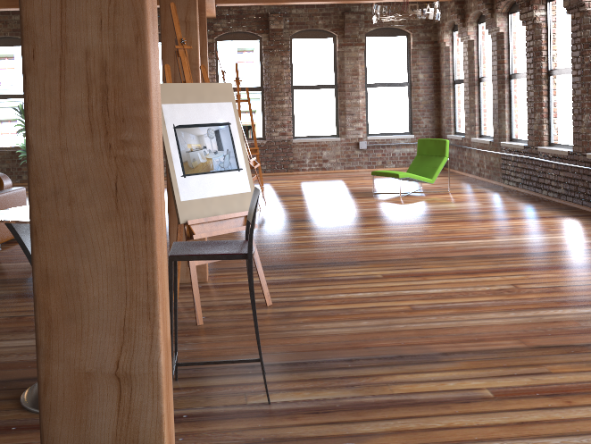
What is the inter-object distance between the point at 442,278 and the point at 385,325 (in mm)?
1378

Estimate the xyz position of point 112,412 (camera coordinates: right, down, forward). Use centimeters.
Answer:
(-43, 45, 192)

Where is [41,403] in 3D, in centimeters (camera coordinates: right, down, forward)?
(-60, 42, 191)

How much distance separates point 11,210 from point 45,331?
88.0 inches

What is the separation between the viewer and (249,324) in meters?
5.14

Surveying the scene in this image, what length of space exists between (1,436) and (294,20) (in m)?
12.6

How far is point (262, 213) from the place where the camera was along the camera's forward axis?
10.2 metres

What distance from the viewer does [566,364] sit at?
4218 mm

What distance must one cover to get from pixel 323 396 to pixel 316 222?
17.8 ft

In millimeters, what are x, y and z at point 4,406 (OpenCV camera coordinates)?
(-1393, 877, 3885)

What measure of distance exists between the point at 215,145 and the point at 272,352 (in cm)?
161

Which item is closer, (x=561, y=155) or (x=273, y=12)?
(x=561, y=155)

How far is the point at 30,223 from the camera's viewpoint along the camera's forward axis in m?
1.84

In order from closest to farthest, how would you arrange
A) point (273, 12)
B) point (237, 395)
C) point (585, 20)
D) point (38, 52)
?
1. point (38, 52)
2. point (237, 395)
3. point (585, 20)
4. point (273, 12)

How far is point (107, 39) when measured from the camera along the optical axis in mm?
1796

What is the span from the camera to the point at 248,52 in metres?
15.4

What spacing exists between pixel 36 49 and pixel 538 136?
10.0 meters

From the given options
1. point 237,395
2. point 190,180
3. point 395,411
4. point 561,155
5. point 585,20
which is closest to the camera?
point 395,411

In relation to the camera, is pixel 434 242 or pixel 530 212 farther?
pixel 530 212

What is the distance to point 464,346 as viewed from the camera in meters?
4.57

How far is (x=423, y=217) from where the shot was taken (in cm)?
940

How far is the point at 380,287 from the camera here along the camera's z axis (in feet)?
19.8

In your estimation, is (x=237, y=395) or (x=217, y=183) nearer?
(x=237, y=395)
